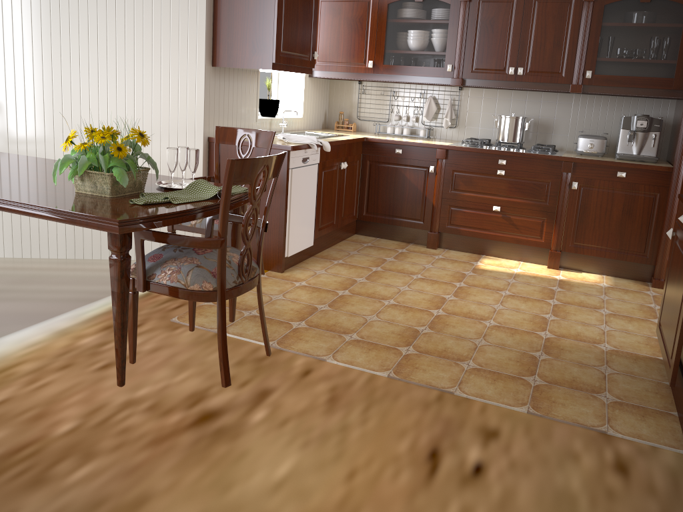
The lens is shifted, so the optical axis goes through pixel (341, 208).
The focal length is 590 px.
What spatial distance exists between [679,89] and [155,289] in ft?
11.9

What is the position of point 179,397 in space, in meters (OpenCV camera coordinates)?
(-0.61, 0.71, 2.21)

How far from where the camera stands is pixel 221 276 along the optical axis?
186 centimetres

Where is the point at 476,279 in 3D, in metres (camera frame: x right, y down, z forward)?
(0.89, 0.47, 3.88)

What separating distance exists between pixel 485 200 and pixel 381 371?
223 centimetres

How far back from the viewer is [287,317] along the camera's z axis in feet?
9.92

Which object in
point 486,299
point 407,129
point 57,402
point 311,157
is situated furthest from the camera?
point 407,129

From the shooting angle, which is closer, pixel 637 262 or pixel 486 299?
pixel 486 299

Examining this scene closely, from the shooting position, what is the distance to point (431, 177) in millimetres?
4543

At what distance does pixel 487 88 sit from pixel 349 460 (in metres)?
3.49

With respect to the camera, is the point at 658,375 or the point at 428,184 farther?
the point at 428,184

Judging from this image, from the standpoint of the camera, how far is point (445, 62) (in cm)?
448

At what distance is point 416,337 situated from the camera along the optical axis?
289cm

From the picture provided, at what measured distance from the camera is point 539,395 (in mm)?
2392

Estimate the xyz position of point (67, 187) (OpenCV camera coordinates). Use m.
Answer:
(-0.98, -0.08, 2.09)

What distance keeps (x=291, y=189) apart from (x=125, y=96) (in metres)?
1.17

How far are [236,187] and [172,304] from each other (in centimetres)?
113

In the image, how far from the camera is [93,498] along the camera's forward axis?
5.43 feet

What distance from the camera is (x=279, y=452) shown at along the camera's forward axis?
1.92 metres

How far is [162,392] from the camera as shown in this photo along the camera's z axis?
7.34 feet

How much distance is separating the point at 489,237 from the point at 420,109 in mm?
1304

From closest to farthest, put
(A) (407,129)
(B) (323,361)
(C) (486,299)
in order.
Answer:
(B) (323,361)
(C) (486,299)
(A) (407,129)

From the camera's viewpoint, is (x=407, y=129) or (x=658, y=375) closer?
(x=658, y=375)
